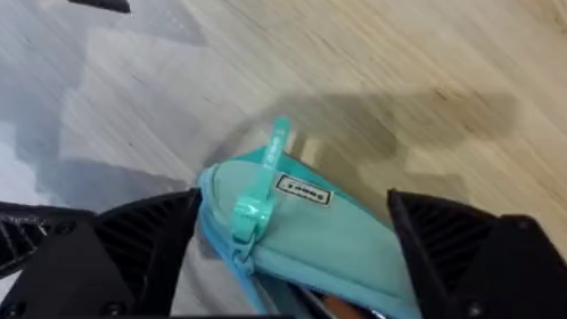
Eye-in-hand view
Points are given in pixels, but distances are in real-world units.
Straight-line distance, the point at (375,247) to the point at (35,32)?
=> around 27.6 centimeters
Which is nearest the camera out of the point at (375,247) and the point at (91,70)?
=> the point at (375,247)
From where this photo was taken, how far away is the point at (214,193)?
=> around 22.9 centimeters
